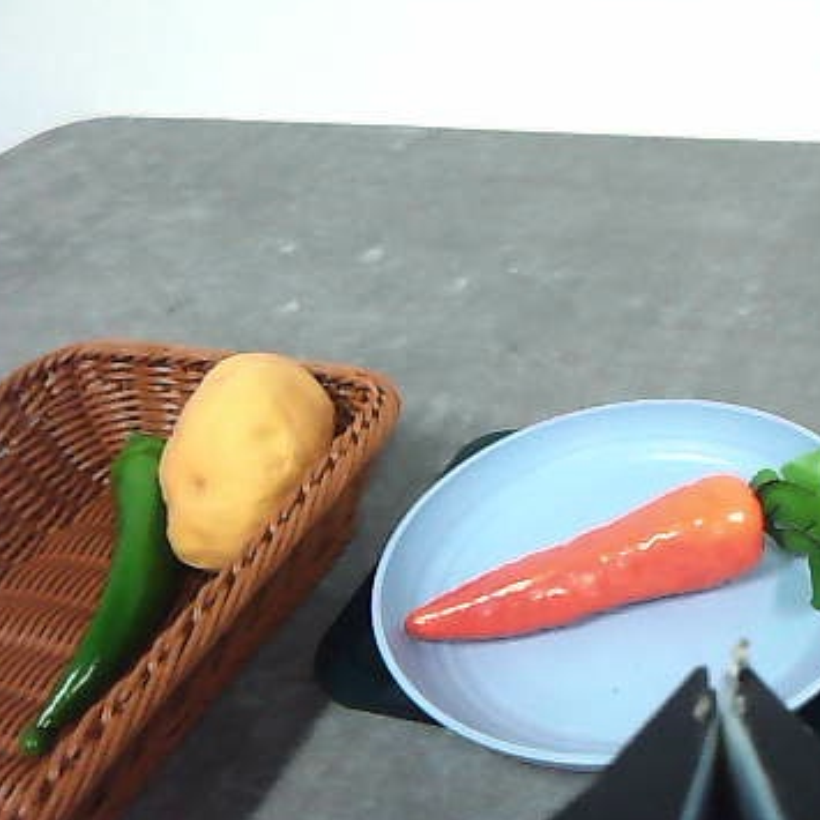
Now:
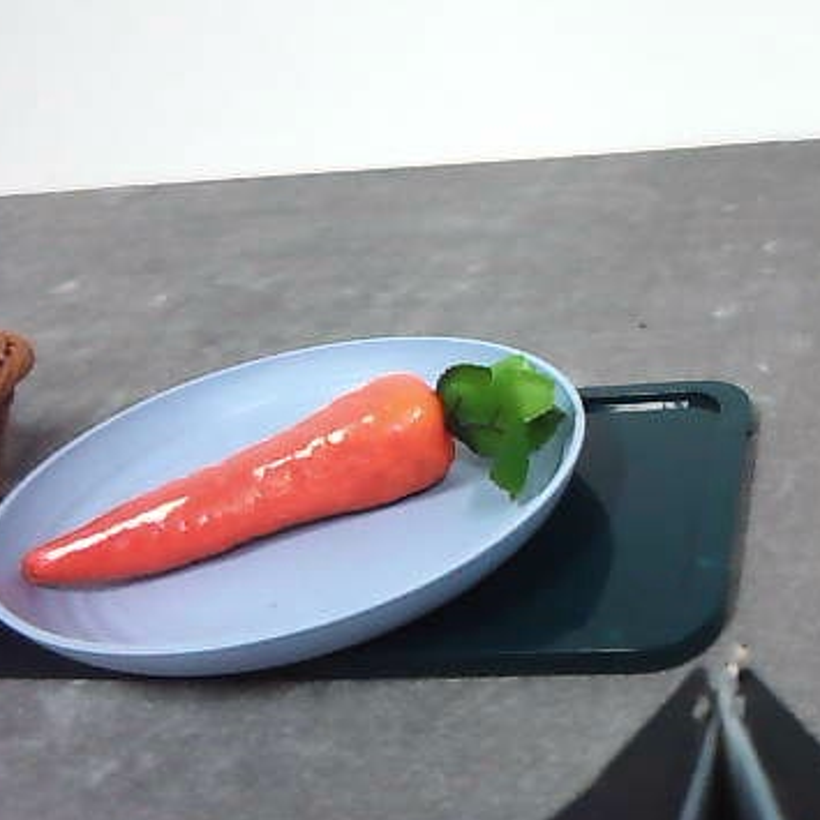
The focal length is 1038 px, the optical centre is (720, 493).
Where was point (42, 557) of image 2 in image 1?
[423, 618]
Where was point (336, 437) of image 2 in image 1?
[670, 535]
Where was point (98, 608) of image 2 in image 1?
[467, 666]
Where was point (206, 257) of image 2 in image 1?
[496, 235]
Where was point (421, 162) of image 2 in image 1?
[689, 134]
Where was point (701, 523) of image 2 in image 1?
out of view
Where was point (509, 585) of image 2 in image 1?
[817, 700]
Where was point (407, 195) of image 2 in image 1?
[679, 176]
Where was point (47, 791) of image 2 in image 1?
out of view
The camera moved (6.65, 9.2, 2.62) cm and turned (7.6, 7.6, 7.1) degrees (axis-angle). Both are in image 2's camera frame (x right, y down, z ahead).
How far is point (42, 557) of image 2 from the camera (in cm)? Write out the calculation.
Match in image 1: (423, 618)
Lens distortion: small
Corrected for the turn = (423, 618) rotated by (-7.6, -7.6, -7.1) degrees = (285, 818)
Shift in y = 818 - 557 = 261 px
Pixels from centre = 818 - 493 = 325 px
Depth = (focal length * move down - pixels from centre * move ahead) / shift = (1038 * 9.2 - 325 * 2.62) / 261 = (9549.6 - 851.5) / 261 = 8698.1 / 261 = 33.3 cm
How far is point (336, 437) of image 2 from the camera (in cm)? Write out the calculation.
Match in image 1: (670, 535)
Lens distortion: small
Corrected for the turn = (670, 535) rotated by (-7.6, -7.6, -7.1) degrees = (543, 691)
Shift in y = 691 - 437 = 254 px
Pixels from centre = 691 - 493 = 198 px
Depth = (focal length * move down - pixels from centre * move ahead) / shift = (1038 * 9.2 - 198 * 2.62) / 254 = (9549.6 - 518.76) / 254 = 9030.84 / 254 = 35.6 cm
